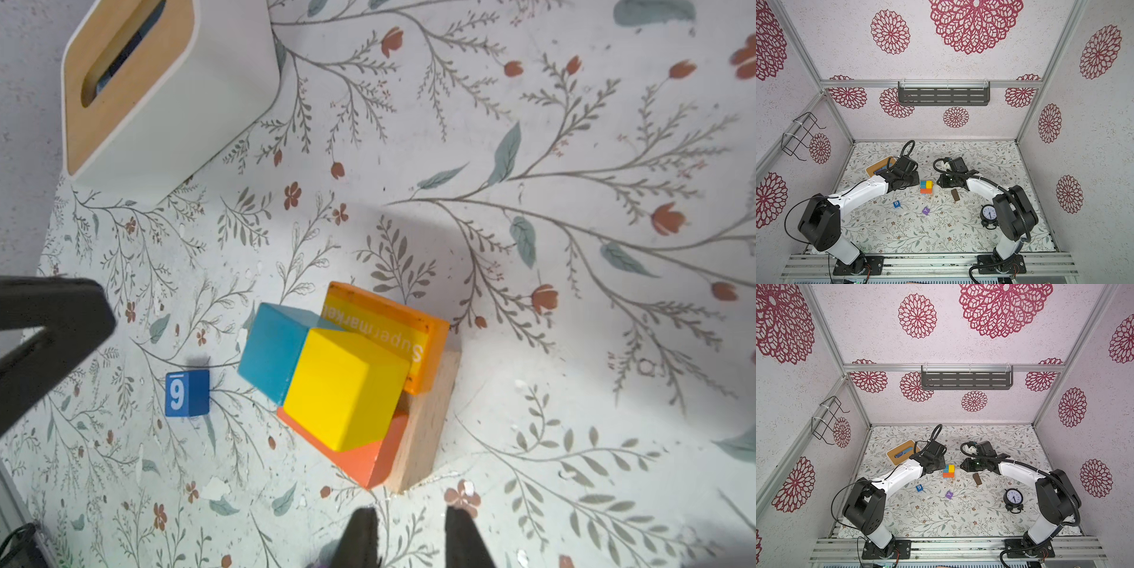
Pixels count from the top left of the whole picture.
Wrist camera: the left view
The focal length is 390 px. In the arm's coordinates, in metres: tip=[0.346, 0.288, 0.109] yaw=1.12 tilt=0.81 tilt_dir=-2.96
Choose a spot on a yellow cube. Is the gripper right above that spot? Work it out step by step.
Yellow cube: pixel (345, 391)
Going straight down, the gripper lands at: (518, 458)
Error right in the picture ≈ -0.034 m
Error up in the picture ≈ 0.030 m
Picture right, in the arm's axes = (cos(yaw), sin(yaw)) = (cos(1.12), sin(1.12)) = (0.436, 0.900)
Picture up, in the arm's axes = (-sin(yaw), cos(yaw)) = (-0.900, 0.436)
Move = error right × picture right + error up × picture up = -0.034 × (0.436, 0.900) + 0.030 × (-0.900, 0.436) = (-0.042, -0.018) m
Target = tip + move = (0.346, 0.288) + (-0.042, -0.018) = (0.304, 0.270) m
Length of the move = √((-0.042)² + (-0.018)²) = 0.046 m
Lined up (within 0.02 m)? 0.046 ≥ 0.02, so no
